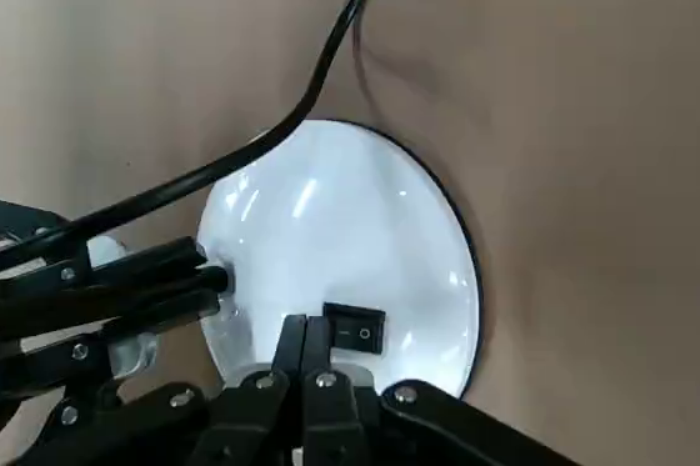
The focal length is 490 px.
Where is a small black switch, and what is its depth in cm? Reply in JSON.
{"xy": [354, 327], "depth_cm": 18.0}
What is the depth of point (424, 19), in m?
0.18
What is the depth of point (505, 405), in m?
0.16
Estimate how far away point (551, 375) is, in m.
0.15
